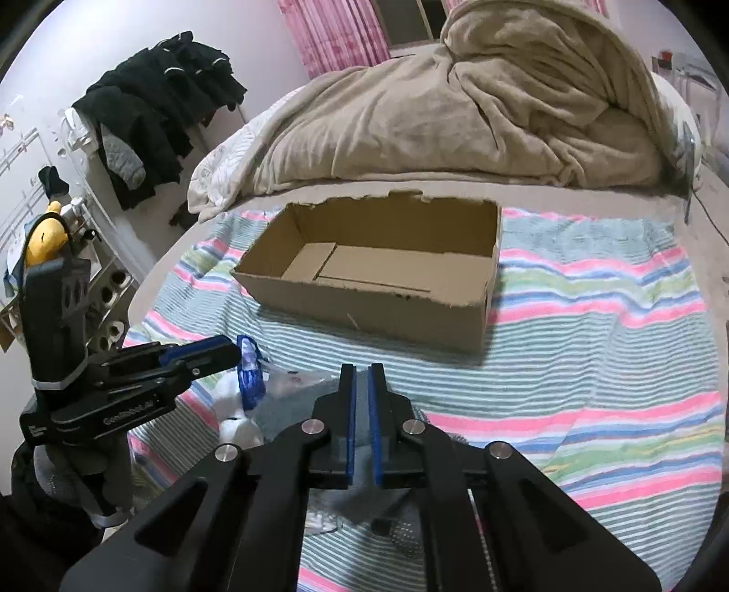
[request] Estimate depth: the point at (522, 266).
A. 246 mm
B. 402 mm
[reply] A
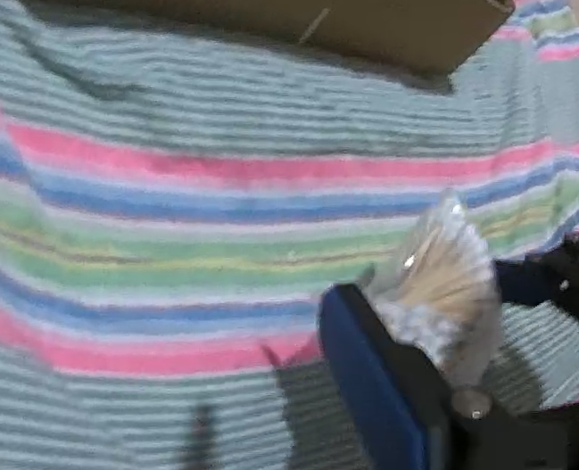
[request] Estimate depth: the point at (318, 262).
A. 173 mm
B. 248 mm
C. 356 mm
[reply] B
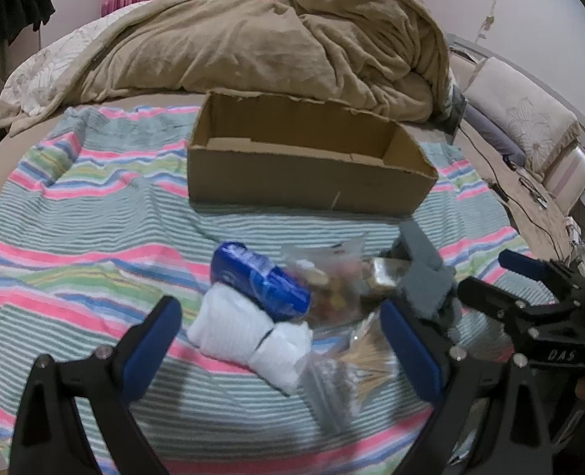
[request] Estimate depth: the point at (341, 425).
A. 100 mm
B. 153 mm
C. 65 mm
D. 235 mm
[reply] B
